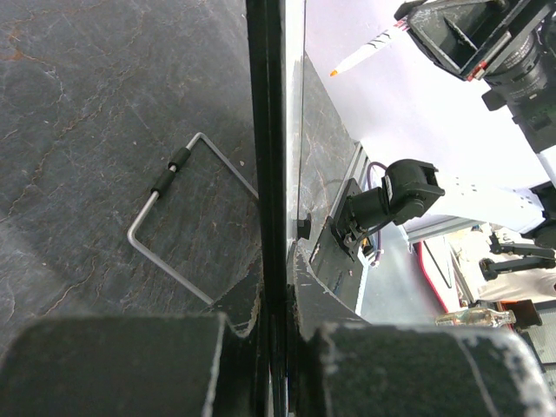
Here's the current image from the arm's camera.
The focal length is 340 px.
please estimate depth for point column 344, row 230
That's 54.0 centimeters.
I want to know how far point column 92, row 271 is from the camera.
Estimated at 20.6 centimeters.
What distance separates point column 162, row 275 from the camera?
Roughly 24.6 centimeters.
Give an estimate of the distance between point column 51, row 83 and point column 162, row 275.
About 14.9 centimeters apart.
